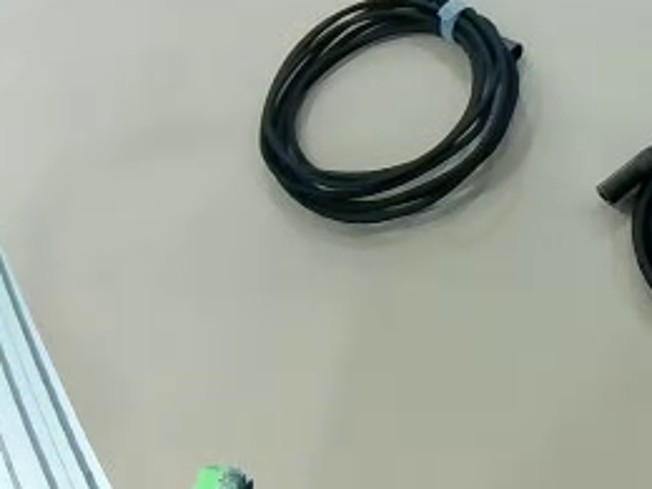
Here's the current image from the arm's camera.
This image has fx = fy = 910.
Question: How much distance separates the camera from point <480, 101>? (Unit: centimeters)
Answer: 45.2 cm

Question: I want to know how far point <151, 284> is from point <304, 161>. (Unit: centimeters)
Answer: 10.9 cm

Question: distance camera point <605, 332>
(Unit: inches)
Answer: 15.0 in

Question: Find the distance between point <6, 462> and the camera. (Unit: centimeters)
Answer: 66.9 cm

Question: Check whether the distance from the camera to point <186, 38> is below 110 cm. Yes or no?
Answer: yes

